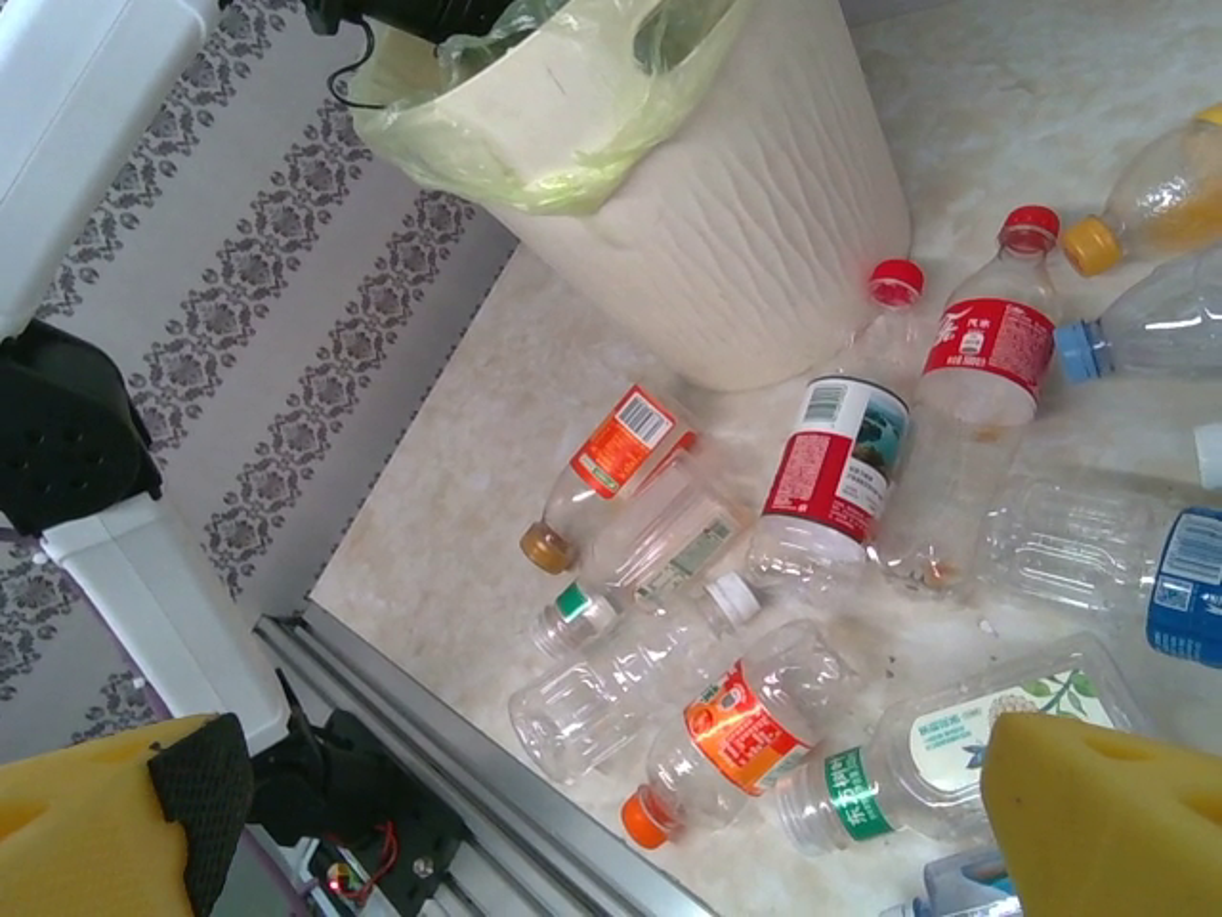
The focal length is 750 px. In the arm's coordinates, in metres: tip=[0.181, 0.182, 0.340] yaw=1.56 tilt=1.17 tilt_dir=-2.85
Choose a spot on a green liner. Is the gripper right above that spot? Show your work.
Green liner: pixel (554, 163)
Spot straight below the gripper: below the picture
Error right in the picture ≈ -0.092 m
Error up in the picture ≈ 0.322 m
Picture right, in the arm's axes = (cos(yaw), sin(yaw)) = (cos(1.56), sin(1.56)) = (0.011, 1.000)
Picture up, in the arm's axes = (-sin(yaw), cos(yaw)) = (-1.000, 0.011)
Move = error right * picture right + error up * picture up = -0.092 * (0.011, 1.000) + 0.322 * (-1.000, 0.011) = (-0.323, -0.088) m
New position = tip + move = (0.181, 0.182) + (-0.323, -0.088) = (-0.142, 0.094) m
Distance to move = sqrt((-0.323)^2 + (-0.088)^2) = 0.335 m
Lined up (within 0.02 m)? 0.335 >= 0.02, so no
